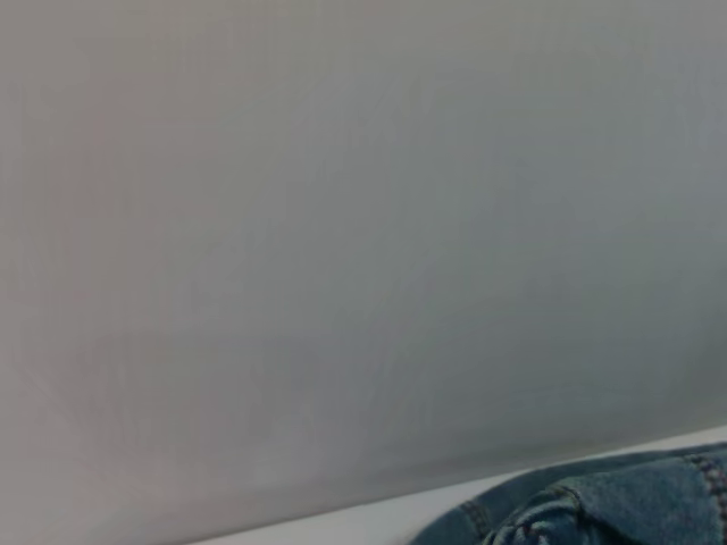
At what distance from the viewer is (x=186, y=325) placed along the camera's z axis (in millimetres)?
268

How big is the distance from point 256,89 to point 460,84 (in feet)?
0.248

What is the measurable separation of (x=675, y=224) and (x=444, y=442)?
0.154 metres

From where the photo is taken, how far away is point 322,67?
234mm

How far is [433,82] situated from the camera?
250 millimetres

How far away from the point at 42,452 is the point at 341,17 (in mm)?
203

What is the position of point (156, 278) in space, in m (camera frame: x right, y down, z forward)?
(-0.073, 0.001, 0.253)

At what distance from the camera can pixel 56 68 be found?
0.690 ft

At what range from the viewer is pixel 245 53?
0.225 meters

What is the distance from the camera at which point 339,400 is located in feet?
1.037

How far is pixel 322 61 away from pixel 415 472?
22.1 cm

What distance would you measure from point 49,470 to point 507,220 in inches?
8.46

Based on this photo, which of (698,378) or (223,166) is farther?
(698,378)

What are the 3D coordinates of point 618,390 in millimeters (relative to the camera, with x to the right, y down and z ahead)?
(144, 63, 383)

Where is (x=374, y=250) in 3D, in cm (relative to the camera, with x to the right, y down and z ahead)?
(0.8, -1.1, 27.8)

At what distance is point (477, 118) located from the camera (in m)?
0.263

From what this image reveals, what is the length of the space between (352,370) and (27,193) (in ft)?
0.494

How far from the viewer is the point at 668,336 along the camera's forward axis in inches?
14.64

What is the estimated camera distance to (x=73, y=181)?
0.227 m

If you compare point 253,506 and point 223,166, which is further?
point 253,506

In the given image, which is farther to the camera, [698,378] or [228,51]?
[698,378]
